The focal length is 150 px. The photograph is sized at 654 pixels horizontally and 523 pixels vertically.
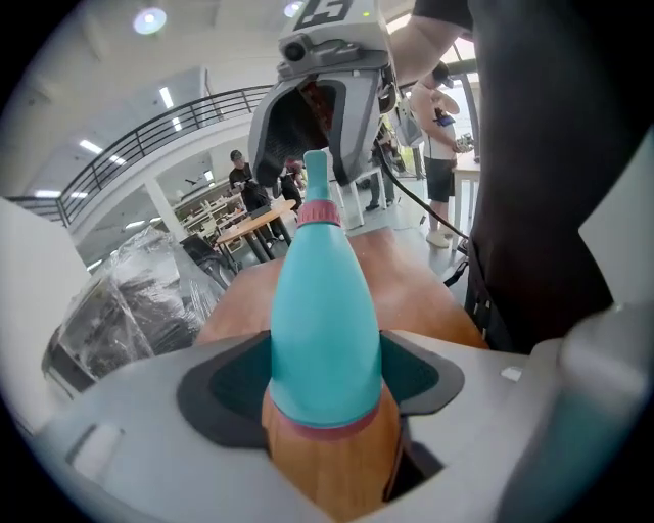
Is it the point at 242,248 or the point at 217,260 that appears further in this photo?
the point at 242,248

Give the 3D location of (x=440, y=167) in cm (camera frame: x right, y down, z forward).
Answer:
(92.2, -72.3, 96.6)

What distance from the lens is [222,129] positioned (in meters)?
2.17

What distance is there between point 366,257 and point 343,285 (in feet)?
1.06

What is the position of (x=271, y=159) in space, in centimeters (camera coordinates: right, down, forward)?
(-4.4, -7.8, 10.8)

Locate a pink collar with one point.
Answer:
(318, 211)

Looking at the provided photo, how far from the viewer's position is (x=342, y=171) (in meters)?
0.08

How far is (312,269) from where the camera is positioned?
8.1cm

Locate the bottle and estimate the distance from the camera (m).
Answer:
[322,327], 0.068 m

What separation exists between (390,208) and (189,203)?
4044 millimetres

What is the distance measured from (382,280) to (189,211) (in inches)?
151.58

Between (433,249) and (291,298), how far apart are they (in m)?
1.78

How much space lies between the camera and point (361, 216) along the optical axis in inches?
87.51

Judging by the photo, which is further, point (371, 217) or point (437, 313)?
point (371, 217)

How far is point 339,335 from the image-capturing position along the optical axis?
0.07 metres

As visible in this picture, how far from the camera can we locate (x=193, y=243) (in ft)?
3.45

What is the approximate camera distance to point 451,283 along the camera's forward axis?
275 mm

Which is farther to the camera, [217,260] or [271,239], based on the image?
[271,239]

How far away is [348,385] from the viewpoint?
0.06m
